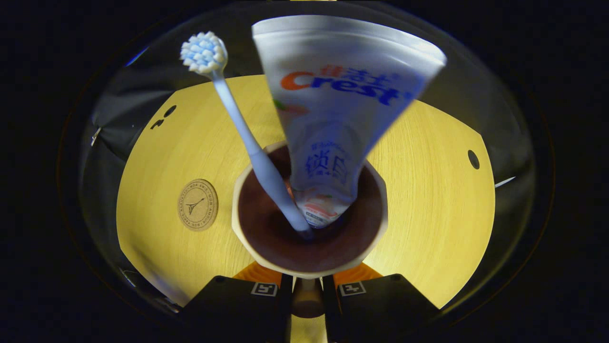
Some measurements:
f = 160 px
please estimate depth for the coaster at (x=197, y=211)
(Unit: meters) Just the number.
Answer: 0.191
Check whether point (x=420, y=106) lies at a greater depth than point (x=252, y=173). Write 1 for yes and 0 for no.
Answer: 1
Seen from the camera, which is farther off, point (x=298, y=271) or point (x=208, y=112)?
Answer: point (x=208, y=112)
